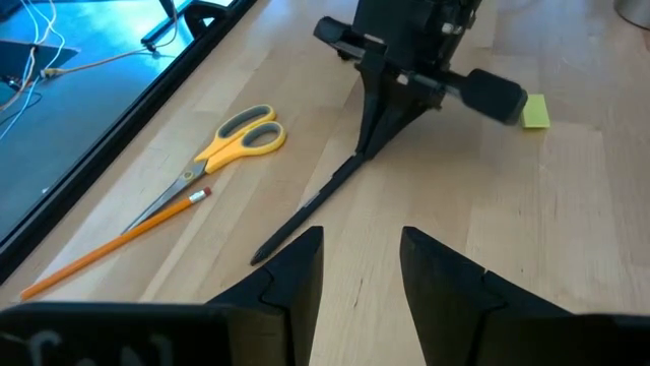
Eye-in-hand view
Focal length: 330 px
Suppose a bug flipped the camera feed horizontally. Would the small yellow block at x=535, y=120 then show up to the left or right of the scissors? left
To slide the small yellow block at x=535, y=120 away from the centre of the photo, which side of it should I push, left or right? left
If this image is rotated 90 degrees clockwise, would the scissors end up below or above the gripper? above
